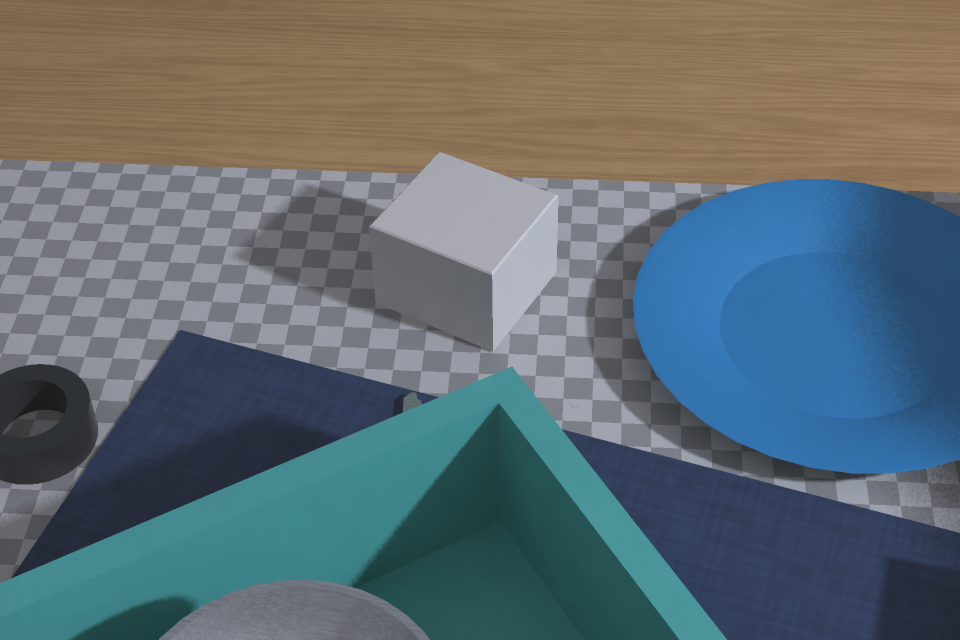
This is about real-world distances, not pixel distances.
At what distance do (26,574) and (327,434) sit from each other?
6.67 inches

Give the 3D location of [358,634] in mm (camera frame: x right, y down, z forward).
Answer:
(-41, 106, 534)

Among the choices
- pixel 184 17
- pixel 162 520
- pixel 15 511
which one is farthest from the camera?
pixel 184 17

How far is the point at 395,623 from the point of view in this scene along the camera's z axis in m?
0.523

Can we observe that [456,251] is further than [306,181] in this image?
No

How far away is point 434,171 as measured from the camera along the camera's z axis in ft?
2.368

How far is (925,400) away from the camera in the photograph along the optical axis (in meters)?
0.679

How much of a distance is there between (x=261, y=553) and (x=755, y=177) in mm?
1247

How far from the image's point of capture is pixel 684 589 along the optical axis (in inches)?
20.77

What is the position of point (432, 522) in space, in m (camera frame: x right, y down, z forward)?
(-0.018, 0.078, 0.615)

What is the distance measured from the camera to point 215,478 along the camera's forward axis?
66.0 cm

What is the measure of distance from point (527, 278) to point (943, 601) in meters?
0.226

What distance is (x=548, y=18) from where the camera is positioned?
6.403 feet

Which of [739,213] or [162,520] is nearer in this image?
[162,520]

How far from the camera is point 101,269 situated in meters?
0.751

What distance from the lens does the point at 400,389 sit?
2.273ft

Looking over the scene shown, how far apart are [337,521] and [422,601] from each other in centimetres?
5.4
